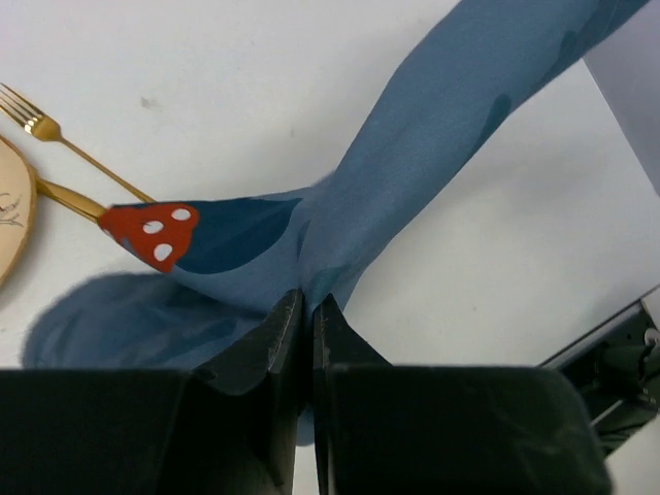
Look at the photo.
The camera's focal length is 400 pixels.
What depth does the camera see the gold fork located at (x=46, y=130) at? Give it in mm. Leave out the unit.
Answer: 382
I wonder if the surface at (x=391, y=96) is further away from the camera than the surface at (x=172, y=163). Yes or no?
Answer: No.
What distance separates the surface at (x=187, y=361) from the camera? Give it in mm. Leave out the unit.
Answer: 351
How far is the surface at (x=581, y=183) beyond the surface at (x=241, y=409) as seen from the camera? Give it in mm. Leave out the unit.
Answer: 490
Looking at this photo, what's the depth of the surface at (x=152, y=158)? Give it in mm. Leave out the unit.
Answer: 403
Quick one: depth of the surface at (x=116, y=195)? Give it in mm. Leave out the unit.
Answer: 386
